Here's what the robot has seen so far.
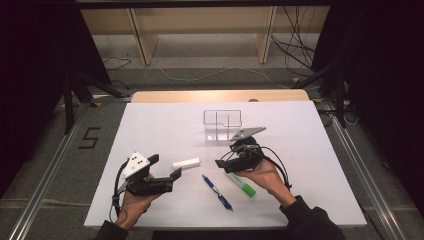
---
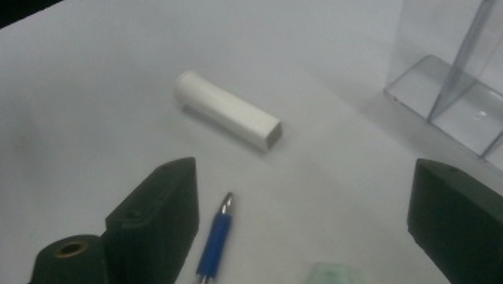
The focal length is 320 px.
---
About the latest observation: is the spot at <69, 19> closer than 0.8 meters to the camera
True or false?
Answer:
true
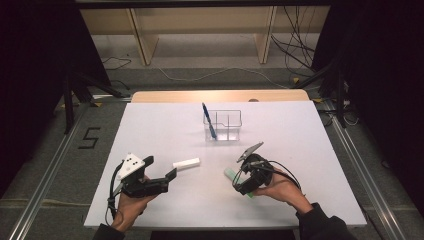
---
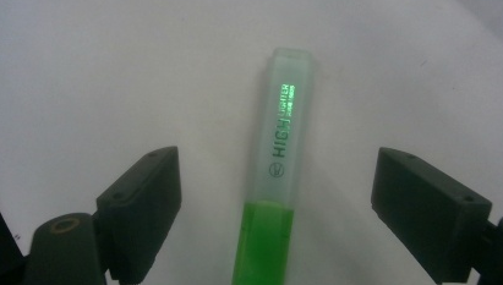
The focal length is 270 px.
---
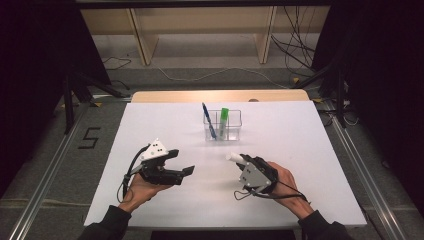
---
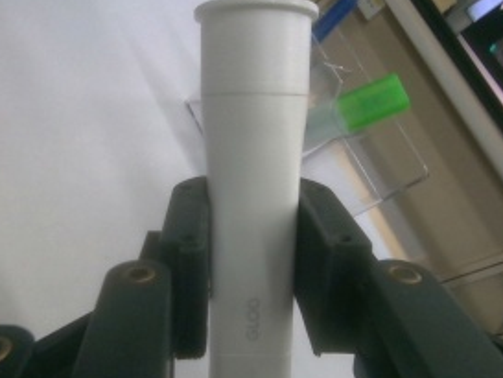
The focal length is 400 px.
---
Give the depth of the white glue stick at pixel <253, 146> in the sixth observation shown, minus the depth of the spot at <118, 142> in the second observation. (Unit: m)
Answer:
-0.184 meters
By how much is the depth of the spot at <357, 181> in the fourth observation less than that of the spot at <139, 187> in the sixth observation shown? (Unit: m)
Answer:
0.078 meters
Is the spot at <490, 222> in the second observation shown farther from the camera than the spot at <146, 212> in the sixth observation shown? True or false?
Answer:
false
